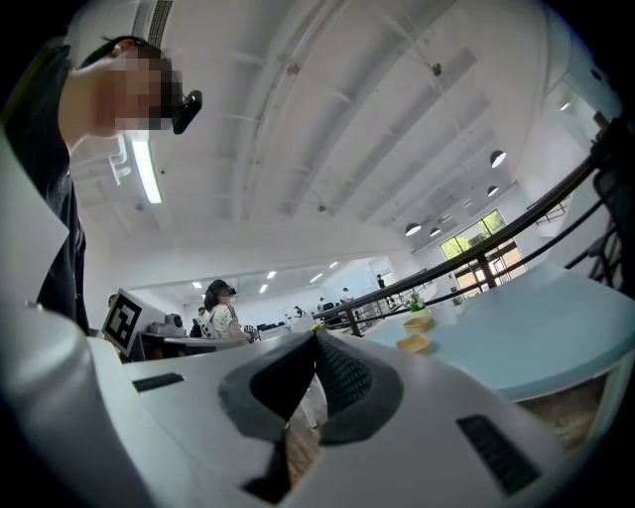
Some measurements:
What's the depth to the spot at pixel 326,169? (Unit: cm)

roughly 302 centimeters

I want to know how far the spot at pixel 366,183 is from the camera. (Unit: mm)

roughly 3745 millimeters

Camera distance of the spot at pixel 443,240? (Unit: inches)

roughly 206 inches

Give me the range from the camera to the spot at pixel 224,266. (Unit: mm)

roughly 2578 millimeters

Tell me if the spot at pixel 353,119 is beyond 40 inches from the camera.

yes

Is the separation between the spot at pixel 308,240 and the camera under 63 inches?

no

